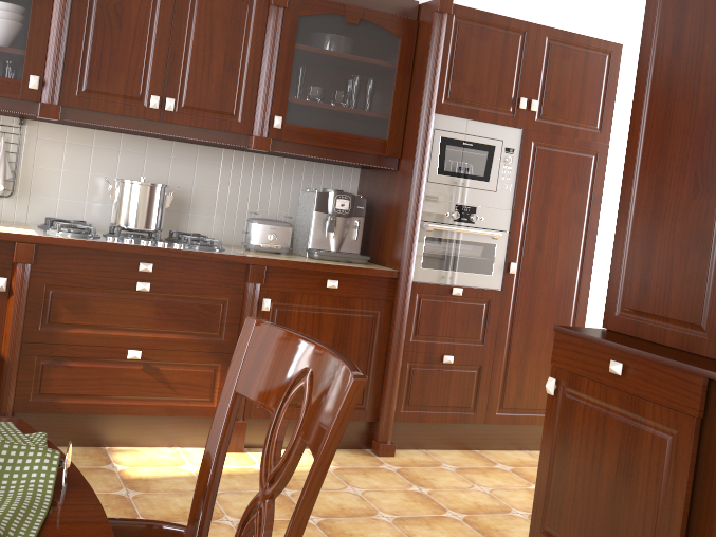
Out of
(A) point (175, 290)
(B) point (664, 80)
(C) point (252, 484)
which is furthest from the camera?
(A) point (175, 290)

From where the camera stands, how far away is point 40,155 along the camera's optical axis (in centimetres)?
406

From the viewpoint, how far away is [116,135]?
418cm

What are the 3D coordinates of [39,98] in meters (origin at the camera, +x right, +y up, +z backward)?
(-1.22, 0.65, -3.60)

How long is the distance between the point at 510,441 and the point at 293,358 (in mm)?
3634

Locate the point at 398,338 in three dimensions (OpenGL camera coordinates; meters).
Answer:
(0.18, -0.31, -4.11)

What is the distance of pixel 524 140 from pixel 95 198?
1.97 m

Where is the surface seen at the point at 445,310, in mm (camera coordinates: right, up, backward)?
(401, -189, -4270)

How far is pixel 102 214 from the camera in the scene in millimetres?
4193

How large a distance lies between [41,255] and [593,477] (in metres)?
2.16

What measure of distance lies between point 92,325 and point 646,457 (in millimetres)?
2174

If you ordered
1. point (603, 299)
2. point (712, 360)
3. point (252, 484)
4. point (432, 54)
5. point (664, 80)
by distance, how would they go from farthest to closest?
point (603, 299) → point (432, 54) → point (252, 484) → point (664, 80) → point (712, 360)

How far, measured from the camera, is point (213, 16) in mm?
3817

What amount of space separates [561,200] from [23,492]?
377cm

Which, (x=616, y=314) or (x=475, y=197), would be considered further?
(x=475, y=197)

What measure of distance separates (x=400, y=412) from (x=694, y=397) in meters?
2.06

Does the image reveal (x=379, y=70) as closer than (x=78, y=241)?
No

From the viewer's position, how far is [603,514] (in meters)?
2.59

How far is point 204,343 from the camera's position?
3848 millimetres

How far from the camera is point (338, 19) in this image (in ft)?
13.2

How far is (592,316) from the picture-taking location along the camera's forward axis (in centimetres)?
532

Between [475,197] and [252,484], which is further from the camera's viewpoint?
[475,197]

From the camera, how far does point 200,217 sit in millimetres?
4367
